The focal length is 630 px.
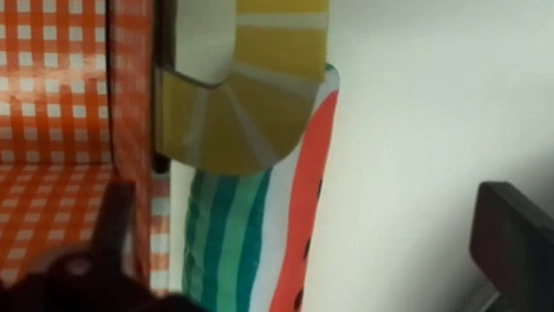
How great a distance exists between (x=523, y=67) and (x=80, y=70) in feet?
0.60

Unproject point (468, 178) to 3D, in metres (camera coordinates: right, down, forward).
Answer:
(0.081, 0.009, 0.288)

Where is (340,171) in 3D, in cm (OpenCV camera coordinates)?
(2.7, 0.6, 28.0)

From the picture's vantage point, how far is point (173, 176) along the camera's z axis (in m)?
0.27

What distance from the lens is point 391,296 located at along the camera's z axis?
0.30 meters

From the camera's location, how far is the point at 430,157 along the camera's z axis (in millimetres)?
283

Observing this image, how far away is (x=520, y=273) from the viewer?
147 mm

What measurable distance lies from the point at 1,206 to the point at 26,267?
42 mm

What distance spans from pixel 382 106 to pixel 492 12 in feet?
0.19

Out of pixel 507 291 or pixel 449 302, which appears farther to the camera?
pixel 449 302

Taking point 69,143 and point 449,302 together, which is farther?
point 449,302

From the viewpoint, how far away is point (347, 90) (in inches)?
10.63

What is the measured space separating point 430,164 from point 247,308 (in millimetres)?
109

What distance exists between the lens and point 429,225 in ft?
0.96

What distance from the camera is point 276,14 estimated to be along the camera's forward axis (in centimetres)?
14.7

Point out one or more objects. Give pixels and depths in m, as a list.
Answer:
- toy [293,232]: 0.223 m

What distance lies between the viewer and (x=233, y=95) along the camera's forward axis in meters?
0.16

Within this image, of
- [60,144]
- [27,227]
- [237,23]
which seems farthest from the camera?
[60,144]
